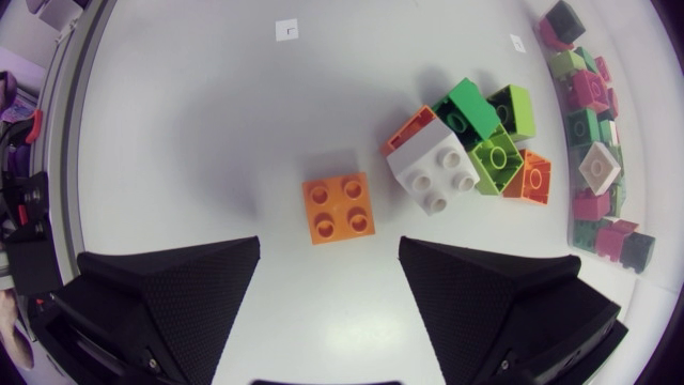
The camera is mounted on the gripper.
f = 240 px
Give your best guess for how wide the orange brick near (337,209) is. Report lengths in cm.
3.2cm
